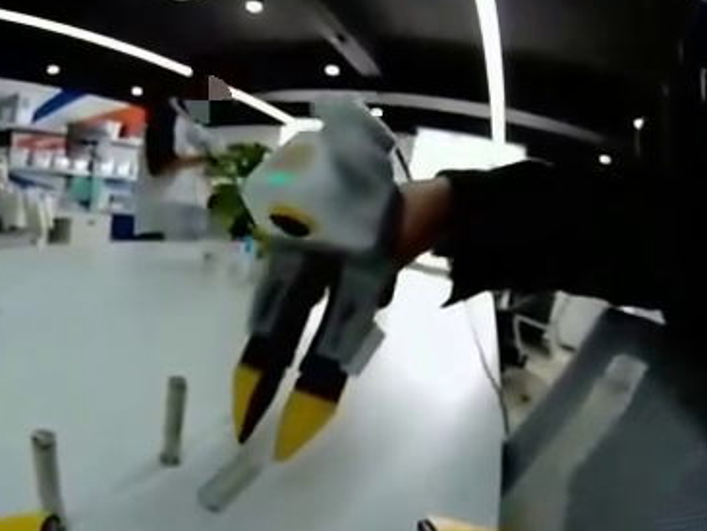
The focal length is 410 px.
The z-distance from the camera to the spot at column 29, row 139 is 3.28 m.
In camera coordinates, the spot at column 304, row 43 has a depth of 3.79 m.
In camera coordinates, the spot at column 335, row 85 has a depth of 4.69 m.
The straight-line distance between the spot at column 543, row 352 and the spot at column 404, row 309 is 3.12 m.
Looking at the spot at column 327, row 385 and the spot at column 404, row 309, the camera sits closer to the spot at column 327, row 385.
